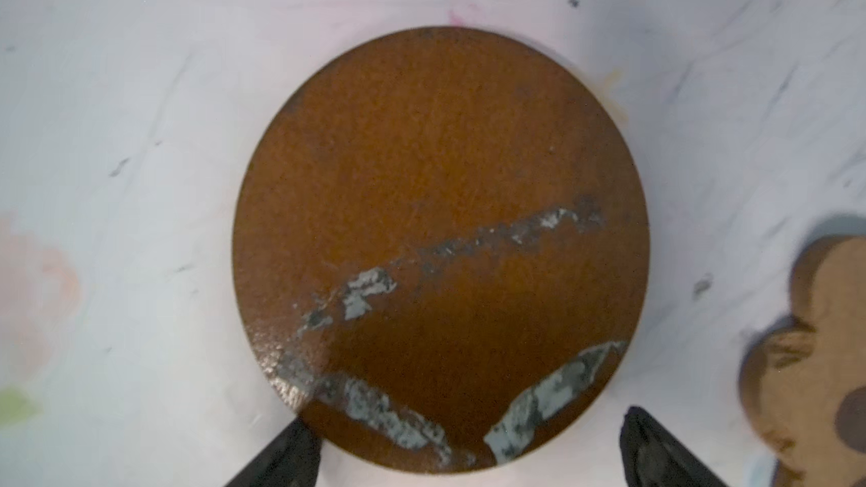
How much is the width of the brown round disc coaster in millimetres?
112 mm

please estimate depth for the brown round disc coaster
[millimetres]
Around 92 mm.

